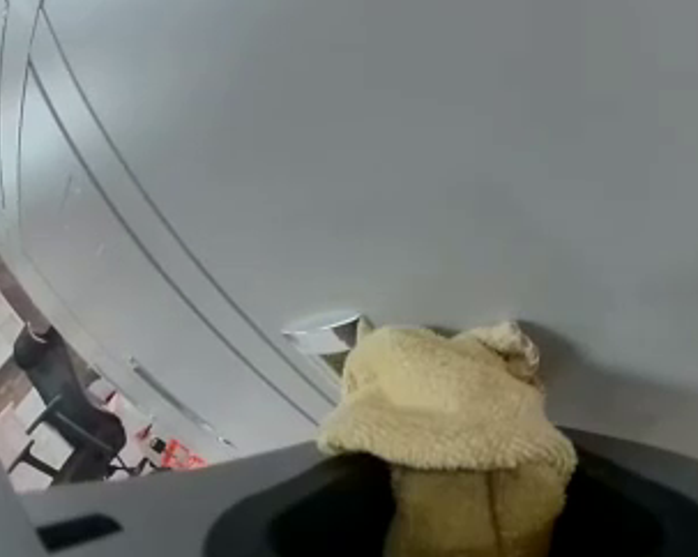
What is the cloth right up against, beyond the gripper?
It's up against a smooth grey panel.
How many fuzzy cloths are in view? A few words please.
Just one cloth
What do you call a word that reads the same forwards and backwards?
It's called a palindrome.
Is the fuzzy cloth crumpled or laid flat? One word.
Crumpled
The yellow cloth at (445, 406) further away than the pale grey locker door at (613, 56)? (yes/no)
yes
